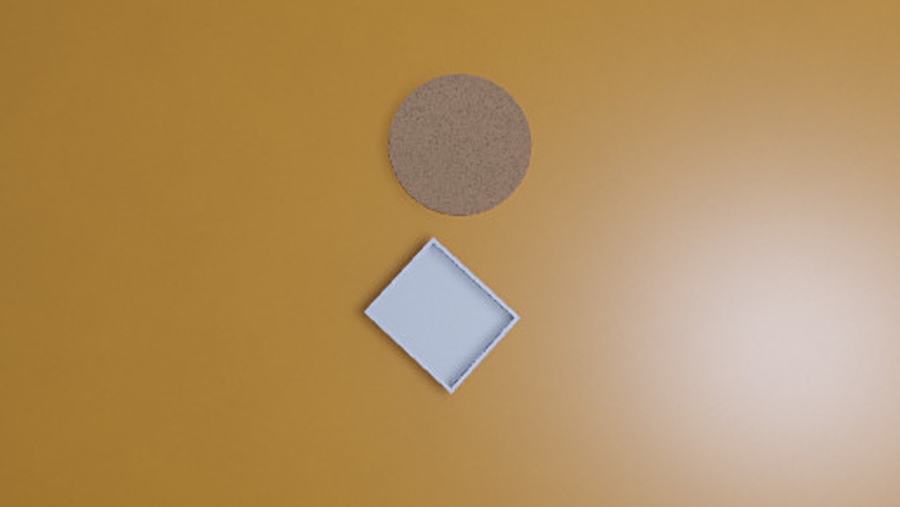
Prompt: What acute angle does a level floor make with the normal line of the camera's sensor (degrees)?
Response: 84 degrees

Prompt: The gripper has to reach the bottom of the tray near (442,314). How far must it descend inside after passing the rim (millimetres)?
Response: 8 millimeters

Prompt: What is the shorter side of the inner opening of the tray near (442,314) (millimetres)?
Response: 64 millimeters

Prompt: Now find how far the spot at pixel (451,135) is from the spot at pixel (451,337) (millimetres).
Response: 140 millimeters

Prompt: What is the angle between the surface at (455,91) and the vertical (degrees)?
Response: 90 degrees

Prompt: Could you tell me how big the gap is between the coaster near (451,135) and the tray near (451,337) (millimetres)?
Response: 19 millimeters

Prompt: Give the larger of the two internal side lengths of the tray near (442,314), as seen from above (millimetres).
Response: 75 millimeters

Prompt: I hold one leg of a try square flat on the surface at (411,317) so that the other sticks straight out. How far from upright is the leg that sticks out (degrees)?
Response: 0 degrees

